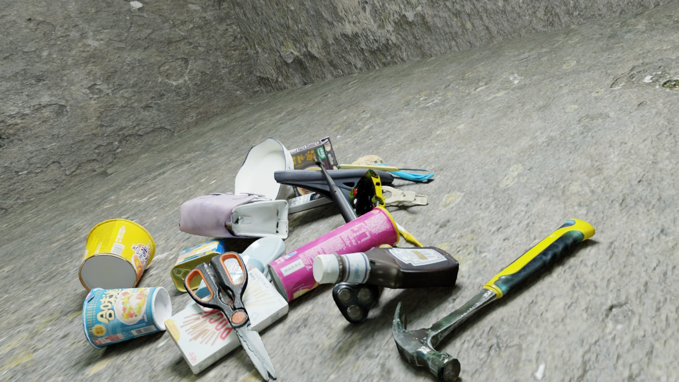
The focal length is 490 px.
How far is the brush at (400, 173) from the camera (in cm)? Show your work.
Edges: (359, 157), (430, 179)
Physical span across the view ≈ 17.3 cm
Apparent span = √((430 - 359)² + (179 - 157)²) = 74 px
Distance from the camera = focal length × physical span / apparent span = 490 × 17.3 / 74 = 114.6 cm
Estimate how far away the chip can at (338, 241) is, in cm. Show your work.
Edges: (275, 286), (394, 220)
Physical span across the view ≈ 21.9 cm
Apparent span = √((394 - 275)² + (286 - 220)²) = 136 px
Distance from the camera = focal length × physical span / apparent span = 490 × 21.9 / 136 = 78.9 cm
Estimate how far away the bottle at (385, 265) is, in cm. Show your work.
Edges: (312, 269), (458, 266)
Physical span across the view ≈ 19.3 cm
Apparent span = √((458 - 312)² + (269 - 266)²) = 146 px
Distance from the camera = focal length × physical span / apparent span = 490 × 19.3 / 146 = 64.8 cm
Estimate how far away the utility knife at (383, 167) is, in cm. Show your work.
Edges: (339, 165), (428, 170)
Physical span across the view ≈ 19.6 cm
Apparent span = √((428 - 339)² + (170 - 165)²) = 89 px
Distance from the camera = focal length × physical span / apparent span = 490 × 19.6 / 89 = 107.9 cm
